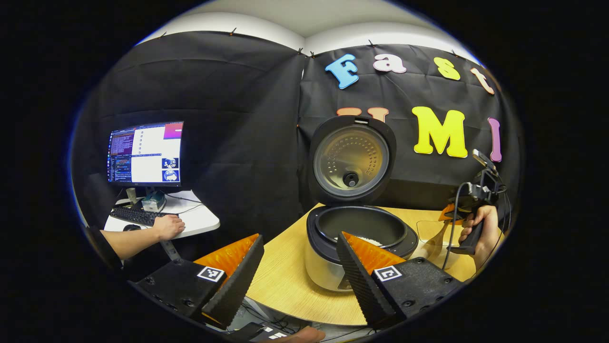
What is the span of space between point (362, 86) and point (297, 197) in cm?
93.5

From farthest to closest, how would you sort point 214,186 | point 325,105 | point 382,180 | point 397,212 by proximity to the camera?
point 325,105 > point 214,186 > point 397,212 > point 382,180

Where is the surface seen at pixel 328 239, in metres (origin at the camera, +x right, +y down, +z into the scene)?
(0.041, 0.126, 0.224)

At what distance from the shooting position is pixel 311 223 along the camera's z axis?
0.292m

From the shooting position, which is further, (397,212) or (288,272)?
(397,212)

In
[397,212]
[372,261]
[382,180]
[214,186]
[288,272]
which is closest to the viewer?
[372,261]

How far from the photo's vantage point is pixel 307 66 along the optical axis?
93.3 cm

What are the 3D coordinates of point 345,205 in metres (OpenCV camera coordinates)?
(0.106, 0.094, 0.366)

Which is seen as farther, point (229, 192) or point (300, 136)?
point (300, 136)

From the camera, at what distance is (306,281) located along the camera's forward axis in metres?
0.259

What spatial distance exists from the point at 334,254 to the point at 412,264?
15.1cm

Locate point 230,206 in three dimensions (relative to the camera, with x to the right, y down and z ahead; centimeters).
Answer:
(-42.2, 22.6, 78.4)

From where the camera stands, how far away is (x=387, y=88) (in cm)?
65.0

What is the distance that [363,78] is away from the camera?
730mm

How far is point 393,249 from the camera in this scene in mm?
174

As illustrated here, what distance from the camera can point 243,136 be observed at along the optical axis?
77.8 centimetres

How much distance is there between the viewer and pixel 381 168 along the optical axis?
349mm

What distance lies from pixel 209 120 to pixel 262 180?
0.500 metres

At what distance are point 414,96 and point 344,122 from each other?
66.9cm

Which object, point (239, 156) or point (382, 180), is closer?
point (382, 180)

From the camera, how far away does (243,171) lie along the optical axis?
80.8 centimetres

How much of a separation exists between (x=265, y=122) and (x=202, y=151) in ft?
1.356

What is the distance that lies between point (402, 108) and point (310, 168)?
698 mm
